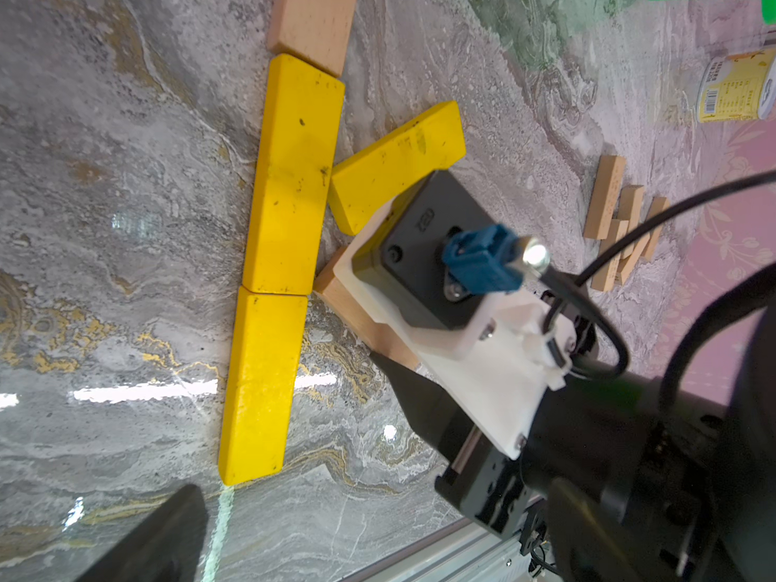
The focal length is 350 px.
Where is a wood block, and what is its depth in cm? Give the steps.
Position in the image: (311, 22)
Edge pixels: (271, 20), (350, 33)
Span in pixels = √((350 − 271)² + (33 − 20)²) = 80 px
Real span ≈ 3.2 cm
Distance = focal length × real span ÷ span in pixels = 350 × 3.2 ÷ 80 = 14.0 cm
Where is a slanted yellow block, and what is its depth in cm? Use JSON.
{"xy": [394, 163], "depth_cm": 18.1}
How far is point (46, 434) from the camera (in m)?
0.134
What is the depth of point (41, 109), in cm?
11.2
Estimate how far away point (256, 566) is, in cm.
21.5
